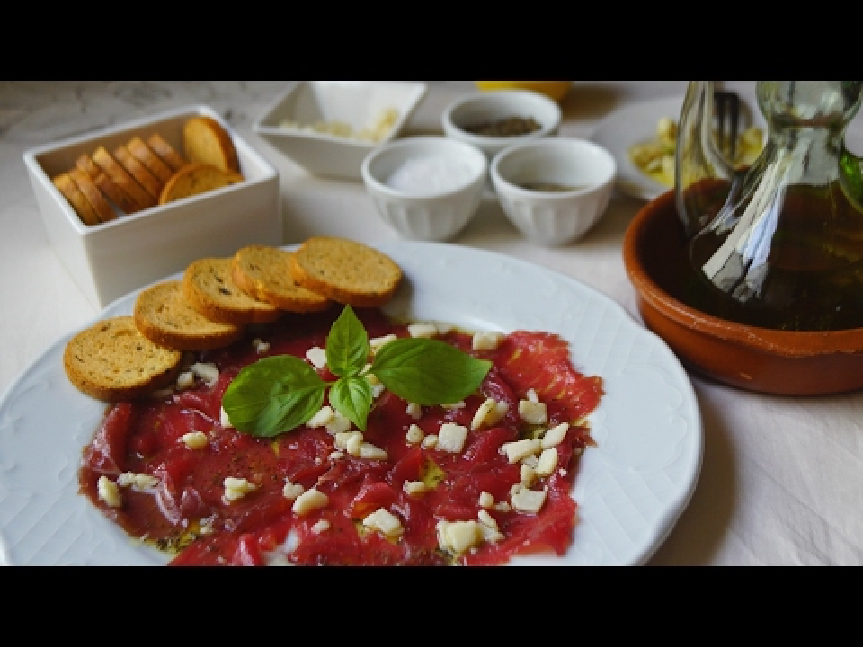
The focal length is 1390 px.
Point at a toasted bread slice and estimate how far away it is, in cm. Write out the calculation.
Location: (119, 362)
Edges: (63, 354), (178, 367)
Size in pixels = sqrt((178 - 63)^2 + (367 - 354)^2) = 116 px
Physical size ≈ 4.8 cm
Depth = focal length * physical size / size in pixels = 1390 * 4.8 / 116 = 57.5 cm
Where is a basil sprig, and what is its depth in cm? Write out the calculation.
Location: (351, 392)
Edges: (222, 403), (484, 360)
Size in pixels = sqrt((484 - 222)^2 + (403 - 360)^2) = 266 px
Physical size ≈ 10.6 cm
Depth = focal length * physical size / size in pixels = 1390 * 10.6 / 266 = 55.4 cm
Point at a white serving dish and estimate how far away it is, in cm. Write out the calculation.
Location: (153, 225)
Edges: (44, 221), (279, 200)
Size in pixels = sqrt((279 - 44)^2 + (221 - 200)^2) = 236 px
Physical size ≈ 10.8 cm
Depth = focal length * physical size / size in pixels = 1390 * 10.8 / 236 = 63.6 cm
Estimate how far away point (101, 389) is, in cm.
56.4
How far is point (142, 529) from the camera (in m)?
0.526
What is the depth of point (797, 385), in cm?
56.2
